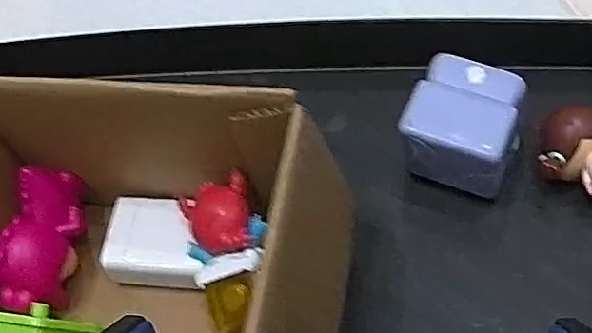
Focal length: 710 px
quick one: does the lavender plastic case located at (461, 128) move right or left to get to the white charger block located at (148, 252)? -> left
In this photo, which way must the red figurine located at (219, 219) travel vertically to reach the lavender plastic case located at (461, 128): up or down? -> up
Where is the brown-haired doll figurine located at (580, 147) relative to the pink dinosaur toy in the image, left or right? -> right
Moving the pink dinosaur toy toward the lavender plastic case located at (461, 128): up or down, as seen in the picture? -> up
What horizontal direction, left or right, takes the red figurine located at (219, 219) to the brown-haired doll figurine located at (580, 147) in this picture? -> right
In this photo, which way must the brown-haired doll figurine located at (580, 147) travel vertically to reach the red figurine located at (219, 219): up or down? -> down
